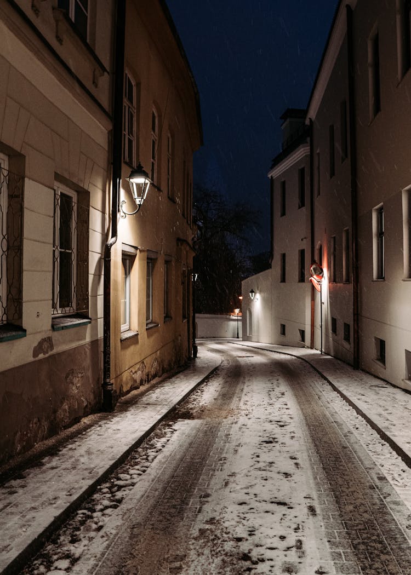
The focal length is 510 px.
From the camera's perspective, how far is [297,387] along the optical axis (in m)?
10.9

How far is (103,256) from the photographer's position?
26.3ft

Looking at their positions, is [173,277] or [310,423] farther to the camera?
[173,277]

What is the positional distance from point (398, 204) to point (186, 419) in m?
5.79

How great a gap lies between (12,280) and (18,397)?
1208 millimetres

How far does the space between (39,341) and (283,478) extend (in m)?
3.00

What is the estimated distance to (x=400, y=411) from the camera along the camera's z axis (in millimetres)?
7727

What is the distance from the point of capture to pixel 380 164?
11.2m

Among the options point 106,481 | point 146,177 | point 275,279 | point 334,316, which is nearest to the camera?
point 106,481

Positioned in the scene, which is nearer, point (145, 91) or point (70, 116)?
point (70, 116)

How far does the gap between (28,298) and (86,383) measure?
7.08ft

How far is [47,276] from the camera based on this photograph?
19.5ft

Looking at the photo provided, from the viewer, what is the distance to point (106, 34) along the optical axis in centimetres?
804

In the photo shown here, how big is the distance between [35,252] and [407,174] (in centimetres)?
688

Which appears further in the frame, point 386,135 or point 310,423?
point 386,135

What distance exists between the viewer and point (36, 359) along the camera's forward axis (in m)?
5.63

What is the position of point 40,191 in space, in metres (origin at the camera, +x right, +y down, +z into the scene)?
(-1.86, -1.08, 5.70)

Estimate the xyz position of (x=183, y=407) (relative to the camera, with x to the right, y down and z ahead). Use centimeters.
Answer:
(-37, 204, 860)

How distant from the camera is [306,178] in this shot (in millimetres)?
23500

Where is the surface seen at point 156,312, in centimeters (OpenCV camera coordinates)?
(-117, 61, 1214)

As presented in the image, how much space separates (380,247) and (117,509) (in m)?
9.54

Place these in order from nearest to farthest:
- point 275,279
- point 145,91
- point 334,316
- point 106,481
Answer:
point 106,481, point 145,91, point 334,316, point 275,279

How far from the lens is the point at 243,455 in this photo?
18.8ft
